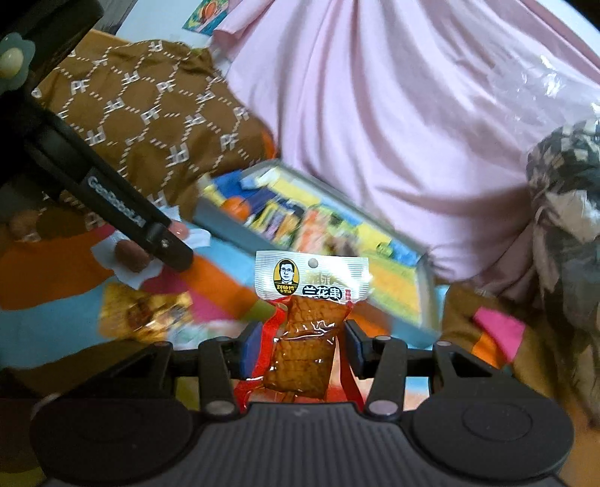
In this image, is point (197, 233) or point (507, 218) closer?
point (197, 233)

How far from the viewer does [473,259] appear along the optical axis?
49.2 centimetres

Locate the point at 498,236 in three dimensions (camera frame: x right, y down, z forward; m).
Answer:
(0.425, -0.052, 0.495)

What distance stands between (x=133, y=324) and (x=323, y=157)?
451 millimetres

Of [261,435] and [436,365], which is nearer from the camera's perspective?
[261,435]

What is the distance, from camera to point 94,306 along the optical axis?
0.661ft

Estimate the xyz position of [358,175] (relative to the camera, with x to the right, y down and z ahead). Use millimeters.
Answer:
(109, -164, 514)

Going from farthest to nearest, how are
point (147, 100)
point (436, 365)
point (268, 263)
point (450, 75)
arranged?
point (450, 75) > point (147, 100) > point (268, 263) > point (436, 365)

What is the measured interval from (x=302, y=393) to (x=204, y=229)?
10.79 inches

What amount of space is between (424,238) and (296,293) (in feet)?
1.39

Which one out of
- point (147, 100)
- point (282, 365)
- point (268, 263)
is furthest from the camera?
point (147, 100)

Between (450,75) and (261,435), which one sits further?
(450,75)

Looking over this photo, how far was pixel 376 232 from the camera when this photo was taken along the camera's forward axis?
0.52 meters

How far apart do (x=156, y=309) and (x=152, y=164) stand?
0.21 metres

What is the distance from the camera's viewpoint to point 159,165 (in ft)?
1.08

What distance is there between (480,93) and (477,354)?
1.756 ft

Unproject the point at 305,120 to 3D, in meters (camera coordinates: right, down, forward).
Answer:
(0.007, -0.288, 0.526)

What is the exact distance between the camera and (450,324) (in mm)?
330

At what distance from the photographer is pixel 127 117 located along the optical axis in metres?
0.32

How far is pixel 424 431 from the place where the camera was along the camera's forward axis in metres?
0.04

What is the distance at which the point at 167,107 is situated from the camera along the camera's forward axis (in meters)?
0.36

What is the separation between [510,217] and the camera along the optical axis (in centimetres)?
48.0

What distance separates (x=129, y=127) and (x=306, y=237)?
315mm
